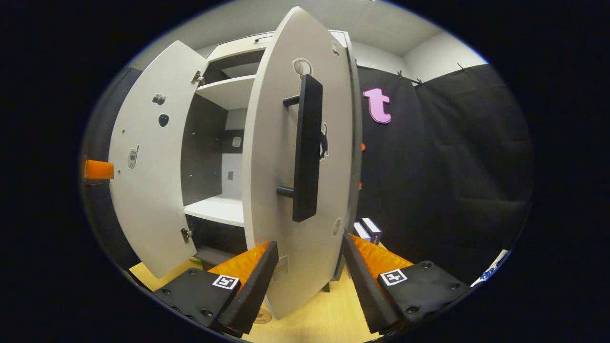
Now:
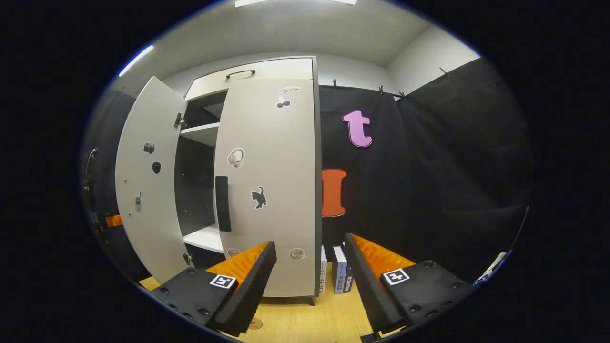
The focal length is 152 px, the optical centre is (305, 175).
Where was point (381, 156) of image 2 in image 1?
[399, 134]
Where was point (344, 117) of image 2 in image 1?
[365, 93]
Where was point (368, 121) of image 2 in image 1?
[387, 99]
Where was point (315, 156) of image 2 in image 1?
[356, 112]
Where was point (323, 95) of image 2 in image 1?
hidden
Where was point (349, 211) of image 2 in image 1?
[365, 186]
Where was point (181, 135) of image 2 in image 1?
[197, 91]
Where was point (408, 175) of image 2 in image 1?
[423, 157]
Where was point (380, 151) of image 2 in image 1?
[398, 129]
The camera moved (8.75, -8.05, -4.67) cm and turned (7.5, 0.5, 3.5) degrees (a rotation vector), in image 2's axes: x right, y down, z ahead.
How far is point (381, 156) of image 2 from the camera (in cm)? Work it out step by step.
Same point in image 1: (399, 134)
Lens distortion: too large to triangulate
Estimated depth ≈ 90.4 cm
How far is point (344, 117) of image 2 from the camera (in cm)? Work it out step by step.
Same point in image 1: (365, 93)
Lens distortion: too large to triangulate
Estimated depth ≈ 92.4 cm
